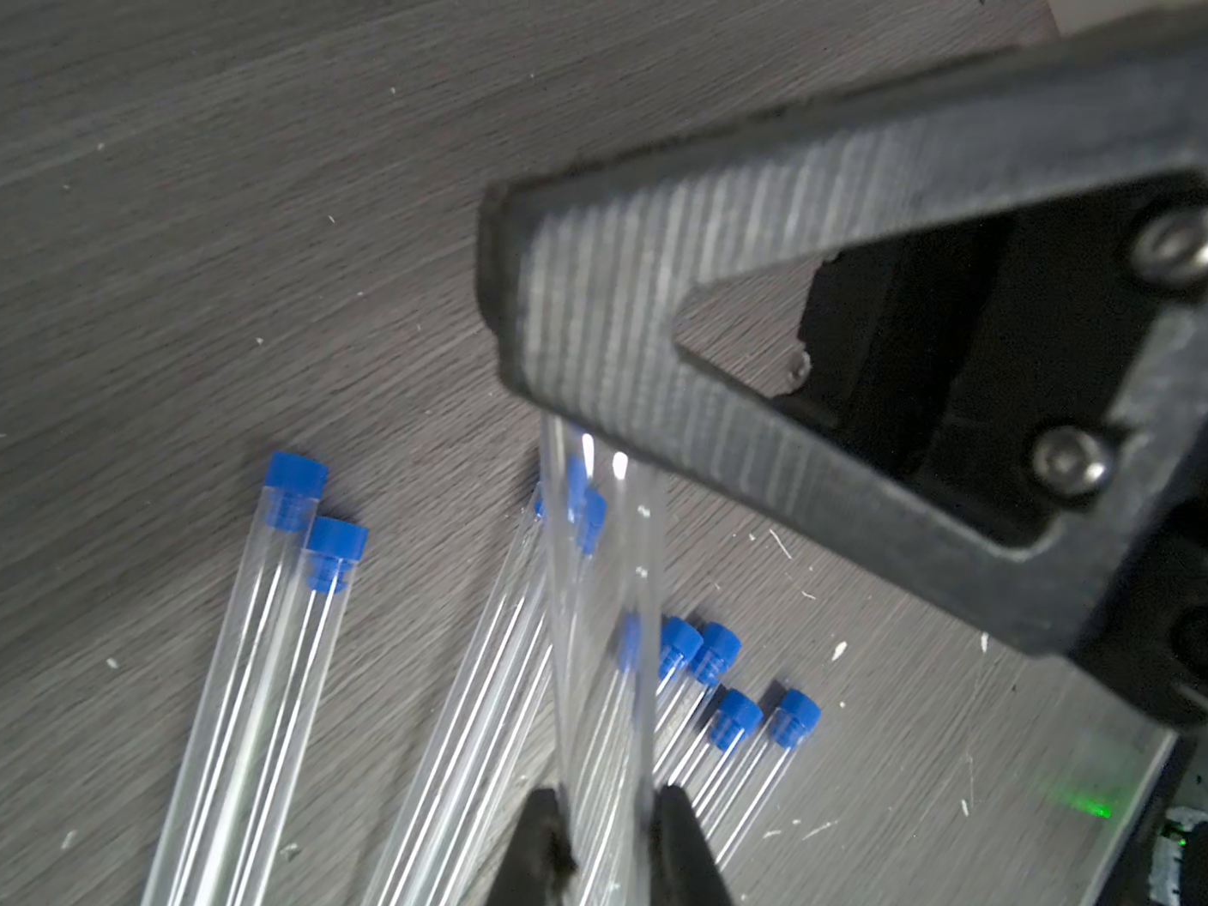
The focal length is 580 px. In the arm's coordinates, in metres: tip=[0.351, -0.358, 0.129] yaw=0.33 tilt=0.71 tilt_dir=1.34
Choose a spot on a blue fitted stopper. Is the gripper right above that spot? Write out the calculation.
Blue fitted stopper: at (738, 716)
Going straight down, the gripper lands at: (452, 701)
Error right in the picture ~ 0.110 m
Error up in the picture ~ -0.013 m
Picture right, in the arm's axes = (cos(yaw), sin(yaw)) = (cos(0.33), sin(0.33)) = (0.946, 0.324)
Picture up, in the arm's axes = (-sin(yaw), cos(yaw)) = (-0.324, 0.946)
Move = error right * picture right + error up * picture up = 0.110 * (0.946, 0.324) + (-0.013) * (-0.324, 0.946) = (0.108, 0.023) m
New position = tip + move = (0.351, -0.358) + (0.108, 0.023) = (0.459, -0.335) m
Length of the move = sqrt(0.108**2 + 0.023**2) = 0.110 m
Lined up (within 0.02 m)? 0.110 >= 0.02, so no
